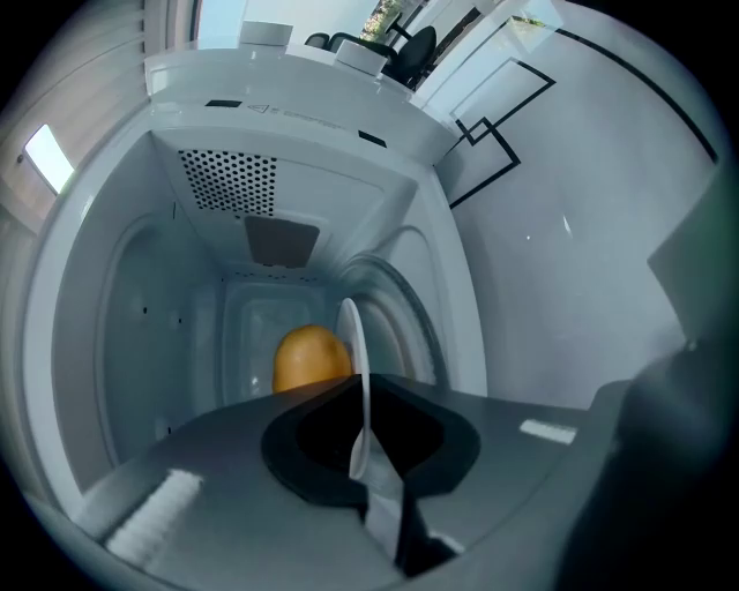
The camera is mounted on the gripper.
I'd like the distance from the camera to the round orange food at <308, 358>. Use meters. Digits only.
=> 0.117
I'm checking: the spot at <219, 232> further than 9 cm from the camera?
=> yes
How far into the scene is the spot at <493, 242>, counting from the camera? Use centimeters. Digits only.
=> 11.2
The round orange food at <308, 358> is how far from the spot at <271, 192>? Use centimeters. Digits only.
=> 12.2
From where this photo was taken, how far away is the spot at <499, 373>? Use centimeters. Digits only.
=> 10.5
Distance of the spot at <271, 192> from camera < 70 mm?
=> no
